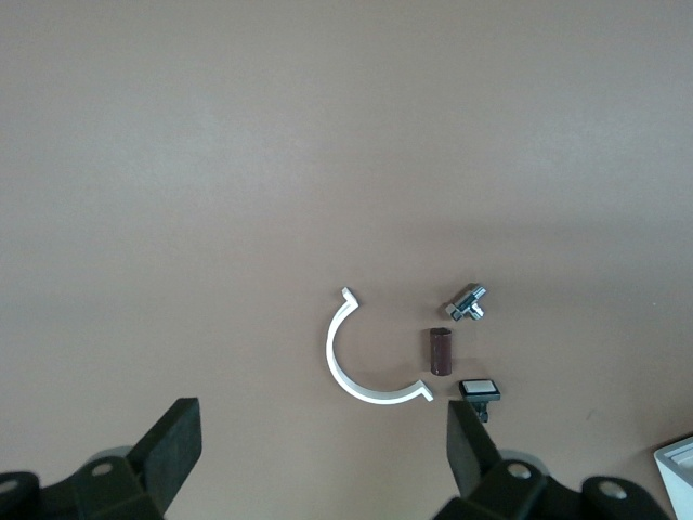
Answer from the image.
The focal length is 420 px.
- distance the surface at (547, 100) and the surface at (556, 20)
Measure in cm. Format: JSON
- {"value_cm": 9.6}
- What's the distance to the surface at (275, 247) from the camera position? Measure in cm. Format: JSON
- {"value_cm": 57.4}
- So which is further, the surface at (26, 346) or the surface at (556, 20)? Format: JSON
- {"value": "surface at (26, 346)"}
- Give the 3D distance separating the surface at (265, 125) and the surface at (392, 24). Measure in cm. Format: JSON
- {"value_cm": 20.3}
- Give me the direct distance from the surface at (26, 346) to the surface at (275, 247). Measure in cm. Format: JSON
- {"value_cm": 39.2}
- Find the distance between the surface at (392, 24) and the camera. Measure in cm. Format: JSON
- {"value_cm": 52.3}
